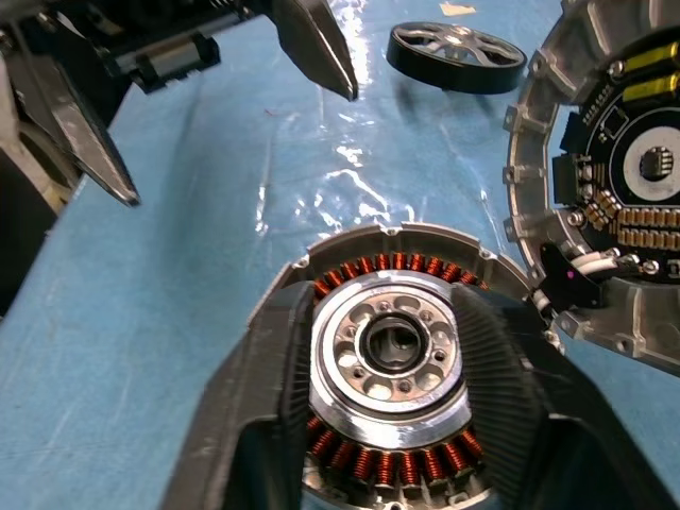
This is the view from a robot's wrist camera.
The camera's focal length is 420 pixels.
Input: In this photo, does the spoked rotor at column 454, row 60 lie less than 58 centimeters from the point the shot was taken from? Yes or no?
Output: yes
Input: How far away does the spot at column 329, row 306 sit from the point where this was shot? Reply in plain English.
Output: Around 14.0 centimeters.
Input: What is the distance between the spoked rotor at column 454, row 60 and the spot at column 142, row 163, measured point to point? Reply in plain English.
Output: They're about 20.3 centimeters apart.
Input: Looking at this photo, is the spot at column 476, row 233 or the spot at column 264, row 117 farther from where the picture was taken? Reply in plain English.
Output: The more distant is the spot at column 264, row 117.
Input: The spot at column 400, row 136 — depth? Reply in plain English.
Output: Roughly 24.5 centimeters from the viewpoint.
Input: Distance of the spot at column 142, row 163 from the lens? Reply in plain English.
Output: Somewhere near 27.0 centimeters.
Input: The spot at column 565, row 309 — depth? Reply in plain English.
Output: Looks like 11.3 centimeters.
